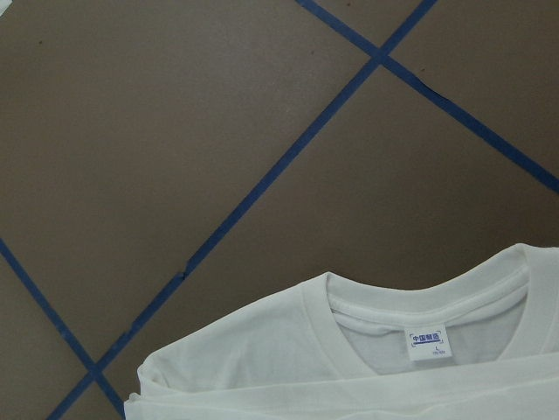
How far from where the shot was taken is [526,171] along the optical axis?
314mm

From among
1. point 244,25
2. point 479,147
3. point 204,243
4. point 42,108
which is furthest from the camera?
point 42,108

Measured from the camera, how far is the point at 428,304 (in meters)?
0.315

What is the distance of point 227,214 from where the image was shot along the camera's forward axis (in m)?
0.369

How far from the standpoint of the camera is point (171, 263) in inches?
14.79

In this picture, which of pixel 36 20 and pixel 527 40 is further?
pixel 36 20

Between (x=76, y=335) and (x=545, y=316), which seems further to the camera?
(x=76, y=335)

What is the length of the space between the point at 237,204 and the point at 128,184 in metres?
0.118

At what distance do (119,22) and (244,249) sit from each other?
0.291 m

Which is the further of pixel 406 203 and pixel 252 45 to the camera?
pixel 252 45

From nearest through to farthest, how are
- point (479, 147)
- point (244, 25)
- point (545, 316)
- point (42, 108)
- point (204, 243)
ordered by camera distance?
point (545, 316) < point (479, 147) < point (204, 243) < point (244, 25) < point (42, 108)

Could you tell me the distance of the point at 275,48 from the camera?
15.21 inches

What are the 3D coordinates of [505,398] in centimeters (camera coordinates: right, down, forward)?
(16.4, 13.8, 29.3)

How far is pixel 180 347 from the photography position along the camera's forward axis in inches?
14.12

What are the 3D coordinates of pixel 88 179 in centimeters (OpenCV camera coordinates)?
(-19.8, -3.0, 41.6)

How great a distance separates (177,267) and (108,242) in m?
0.081

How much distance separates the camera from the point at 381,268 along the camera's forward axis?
32.9 centimetres

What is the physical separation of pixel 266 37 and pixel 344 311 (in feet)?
0.870

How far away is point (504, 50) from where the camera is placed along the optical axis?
0.332m

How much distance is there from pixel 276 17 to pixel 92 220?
0.271 meters

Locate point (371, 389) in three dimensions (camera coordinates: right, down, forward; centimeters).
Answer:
(7.1, 14.2, 31.7)

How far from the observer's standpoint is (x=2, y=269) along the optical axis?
1.404ft

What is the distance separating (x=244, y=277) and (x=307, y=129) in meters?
0.144
